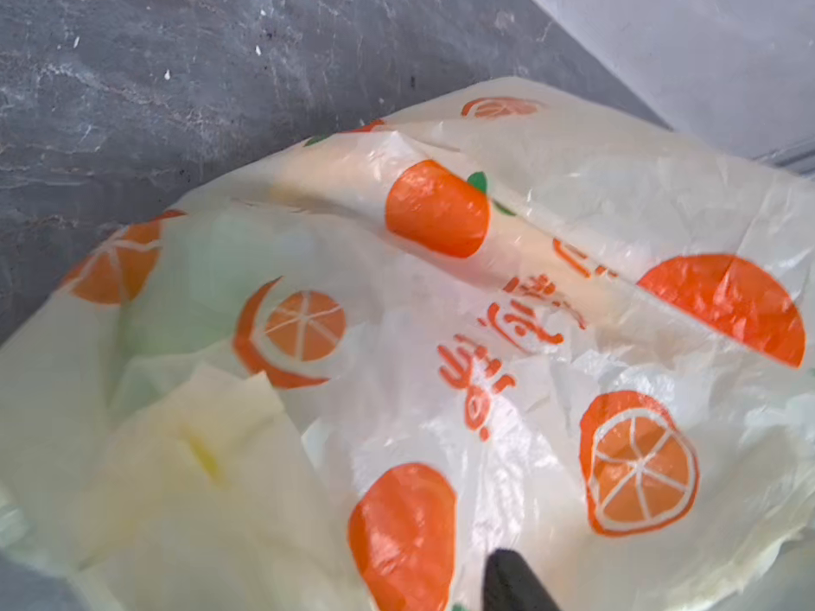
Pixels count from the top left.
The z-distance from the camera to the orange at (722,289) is 207 millimeters.
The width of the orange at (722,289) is 27 millimeters.
